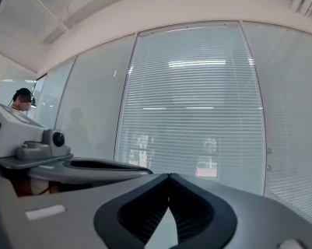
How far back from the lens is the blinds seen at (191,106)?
Roughly 81.3 centimetres from the viewpoint.
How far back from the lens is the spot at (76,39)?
Roughly 166.7 centimetres from the viewpoint.
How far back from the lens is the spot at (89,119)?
Roughly 114.0 centimetres from the viewpoint.
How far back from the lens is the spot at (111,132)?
Roughly 101.4 centimetres from the viewpoint.
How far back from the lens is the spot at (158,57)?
Roughly 97.7 centimetres from the viewpoint.
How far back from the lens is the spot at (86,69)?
Roughly 133.1 centimetres from the viewpoint.
